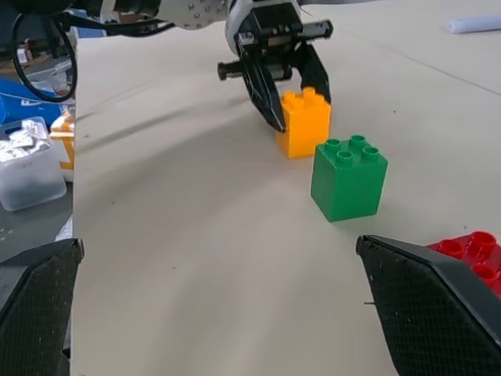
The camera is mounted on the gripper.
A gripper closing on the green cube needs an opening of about 42 millimeters.
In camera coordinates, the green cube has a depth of 226 millimeters.
